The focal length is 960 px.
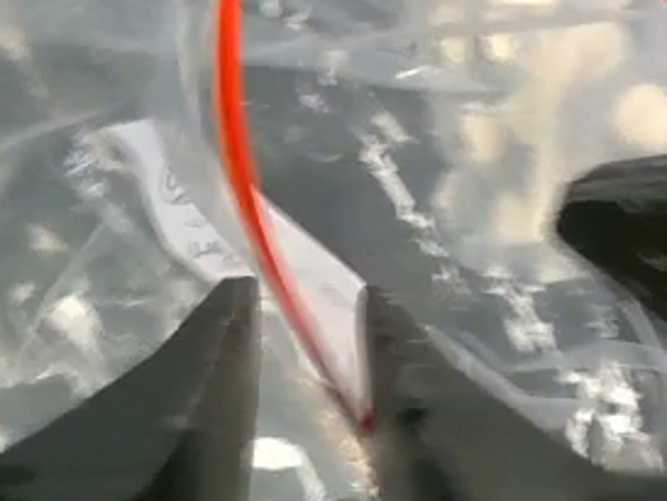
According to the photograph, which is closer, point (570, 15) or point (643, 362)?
point (570, 15)

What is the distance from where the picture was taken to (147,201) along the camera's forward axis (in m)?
0.35

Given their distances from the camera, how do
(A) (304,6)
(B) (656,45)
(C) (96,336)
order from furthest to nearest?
(A) (304,6), (B) (656,45), (C) (96,336)

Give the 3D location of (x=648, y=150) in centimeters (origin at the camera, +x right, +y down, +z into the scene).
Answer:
(12.0, -3.9, 36.3)

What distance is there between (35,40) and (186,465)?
0.29m

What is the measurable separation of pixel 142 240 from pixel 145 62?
0.231ft

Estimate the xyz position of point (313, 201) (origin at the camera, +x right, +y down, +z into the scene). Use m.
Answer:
(-0.008, -0.020, 0.384)

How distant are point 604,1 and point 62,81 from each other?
21.6cm

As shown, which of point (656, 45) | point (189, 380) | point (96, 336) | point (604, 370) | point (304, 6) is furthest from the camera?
point (604, 370)

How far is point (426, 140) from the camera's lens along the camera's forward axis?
1.353 feet

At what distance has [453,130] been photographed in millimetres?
408

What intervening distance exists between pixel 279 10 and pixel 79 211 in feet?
0.41

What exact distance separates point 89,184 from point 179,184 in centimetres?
3.4

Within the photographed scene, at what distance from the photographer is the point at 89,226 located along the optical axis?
0.34 meters

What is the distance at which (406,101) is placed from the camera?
40.8 cm

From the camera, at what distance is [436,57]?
399 mm

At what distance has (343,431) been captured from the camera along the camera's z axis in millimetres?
369

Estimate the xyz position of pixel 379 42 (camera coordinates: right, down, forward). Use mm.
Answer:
(20, -91, 411)

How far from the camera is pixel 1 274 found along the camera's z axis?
0.32 metres

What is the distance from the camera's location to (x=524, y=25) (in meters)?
0.39

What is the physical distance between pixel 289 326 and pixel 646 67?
0.17 m

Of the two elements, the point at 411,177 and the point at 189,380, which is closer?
the point at 189,380

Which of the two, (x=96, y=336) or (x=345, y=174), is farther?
(x=345, y=174)
